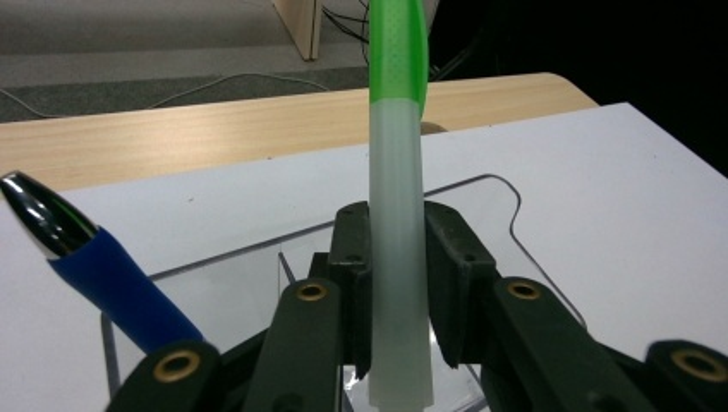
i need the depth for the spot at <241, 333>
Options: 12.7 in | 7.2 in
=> 7.2 in
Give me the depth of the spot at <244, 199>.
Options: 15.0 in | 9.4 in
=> 9.4 in
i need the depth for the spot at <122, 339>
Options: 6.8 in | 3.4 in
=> 6.8 in
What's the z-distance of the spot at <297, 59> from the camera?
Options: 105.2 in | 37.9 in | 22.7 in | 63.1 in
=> 63.1 in
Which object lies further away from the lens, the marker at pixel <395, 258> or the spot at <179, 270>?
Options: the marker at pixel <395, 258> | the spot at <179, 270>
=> the spot at <179, 270>
